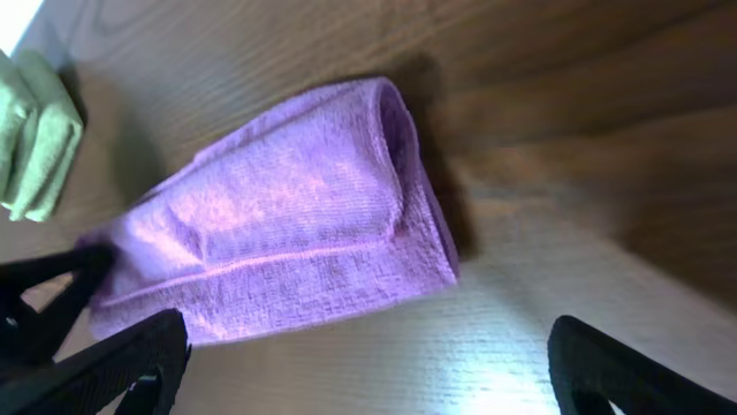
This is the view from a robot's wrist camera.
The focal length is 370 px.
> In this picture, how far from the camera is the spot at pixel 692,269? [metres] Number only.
0.112
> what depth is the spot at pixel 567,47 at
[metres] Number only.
0.130
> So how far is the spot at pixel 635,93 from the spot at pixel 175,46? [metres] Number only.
0.288
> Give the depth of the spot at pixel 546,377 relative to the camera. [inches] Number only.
5.4
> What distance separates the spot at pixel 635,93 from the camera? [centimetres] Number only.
11.9
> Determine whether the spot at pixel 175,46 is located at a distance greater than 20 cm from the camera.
yes
